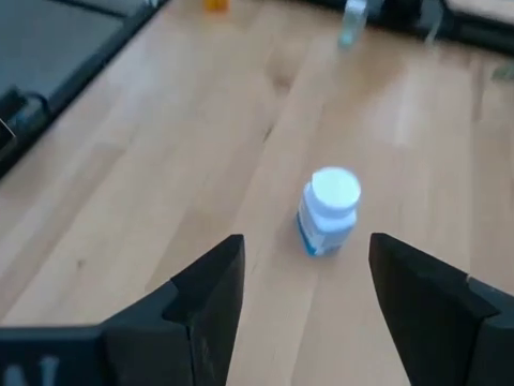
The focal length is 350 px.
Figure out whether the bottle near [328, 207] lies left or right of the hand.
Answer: right
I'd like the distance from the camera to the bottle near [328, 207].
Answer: about 27.1 centimetres
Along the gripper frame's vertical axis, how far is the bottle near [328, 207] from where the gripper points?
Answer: 5.2 centimetres down
